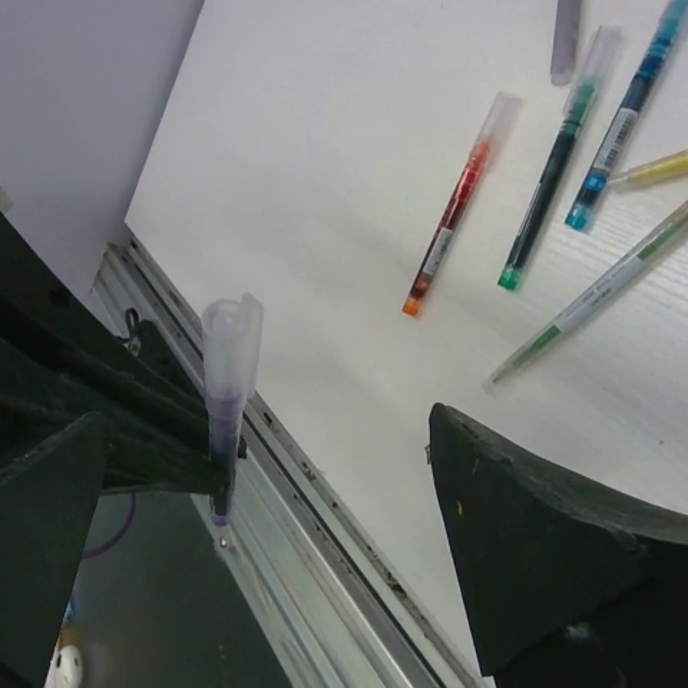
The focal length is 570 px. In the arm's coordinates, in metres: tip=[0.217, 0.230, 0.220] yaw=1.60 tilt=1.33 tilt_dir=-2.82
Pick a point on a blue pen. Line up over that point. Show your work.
Blue pen: pixel (591, 197)
Spot straight below the gripper: (266, 420)
Error right in the picture ~ 0.030 m
Error up in the picture ~ 0.130 m
Picture right, in the arm's axes = (cos(yaw), sin(yaw)) = (cos(1.60), sin(1.60)) = (-0.029, 1.000)
Picture up, in the arm's axes = (-sin(yaw), cos(yaw)) = (-1.000, -0.029)
Move = error right * picture right + error up * picture up = 0.030 * (-0.029, 1.000) + 0.130 * (-1.000, -0.029) = (-0.131, 0.026) m
Goal = tip + move = (0.217, 0.230) + (-0.131, 0.026) = (0.086, 0.256) m
Distance to move = sqrt((-0.131)**2 + 0.026**2) = 0.134 m
Lined up to begin with (within 0.02 m)? 0.134 >= 0.02, so no
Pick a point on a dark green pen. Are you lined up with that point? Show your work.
Dark green pen: pixel (596, 63)
Spot straight below the gripper: (266, 420)
Error right in the picture ~ 0.046 m
Error up in the picture ~ 0.202 m
Picture right, in the arm's axes = (cos(yaw), sin(yaw)) = (cos(1.60), sin(1.60)) = (-0.029, 1.000)
Picture up, in the arm's axes = (-sin(yaw), cos(yaw)) = (-1.000, -0.029)
Move = error right * picture right + error up * picture up = 0.046 * (-0.029, 1.000) + 0.202 * (-1.000, -0.029) = (-0.203, 0.040) m
Goal = tip + move = (0.217, 0.230) + (-0.203, 0.040) = (0.014, 0.270) m
Distance to move = sqrt((-0.203)**2 + 0.040**2) = 0.207 m
Lined up (within 0.02 m)? 0.207 >= 0.02, so no
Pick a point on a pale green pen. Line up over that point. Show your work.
Pale green pen: pixel (674, 228)
Spot straight below the gripper: (266, 420)
Error right in the picture ~ 0.060 m
Error up in the picture ~ 0.099 m
Picture right, in the arm's axes = (cos(yaw), sin(yaw)) = (cos(1.60), sin(1.60)) = (-0.029, 1.000)
Picture up, in the arm's axes = (-sin(yaw), cos(yaw)) = (-1.000, -0.029)
Move = error right * picture right + error up * picture up = 0.060 * (-0.029, 1.000) + 0.099 * (-1.000, -0.029) = (-0.101, 0.057) m
Goal = tip + move = (0.217, 0.230) + (-0.101, 0.057) = (0.116, 0.287) m
Distance to move = sqrt((-0.101)**2 + 0.057**2) = 0.116 m
Lined up to begin with (within 0.02 m)? 0.116 >= 0.02, so no
